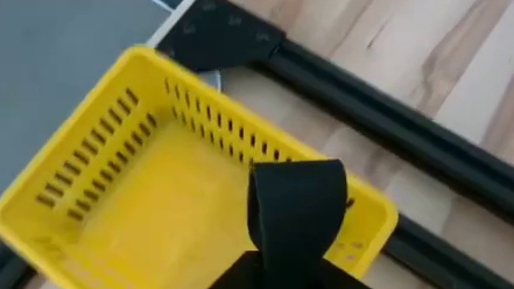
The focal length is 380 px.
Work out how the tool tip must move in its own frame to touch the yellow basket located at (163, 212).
You'd move 5.8 cm left, 3.0 cm down and 11.2 cm forward.
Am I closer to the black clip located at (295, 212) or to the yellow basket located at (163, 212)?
That's the black clip.
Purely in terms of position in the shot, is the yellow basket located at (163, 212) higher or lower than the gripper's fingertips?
The yellow basket located at (163, 212) is higher in the shot.
